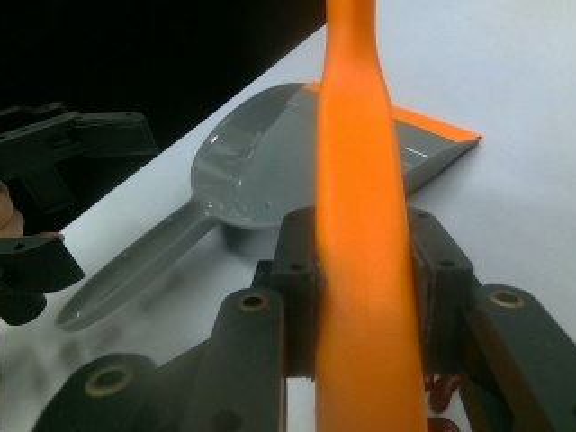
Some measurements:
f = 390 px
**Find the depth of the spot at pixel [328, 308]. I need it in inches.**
The depth is 3.1 inches.

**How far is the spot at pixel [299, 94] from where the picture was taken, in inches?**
About 13.4 inches.

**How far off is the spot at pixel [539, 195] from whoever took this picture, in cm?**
Looks like 18.7 centimetres.

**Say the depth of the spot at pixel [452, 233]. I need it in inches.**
Around 7.7 inches.

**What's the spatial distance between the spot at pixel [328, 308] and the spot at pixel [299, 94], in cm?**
That's roughly 29.2 centimetres.

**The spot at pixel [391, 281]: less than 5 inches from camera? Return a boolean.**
true

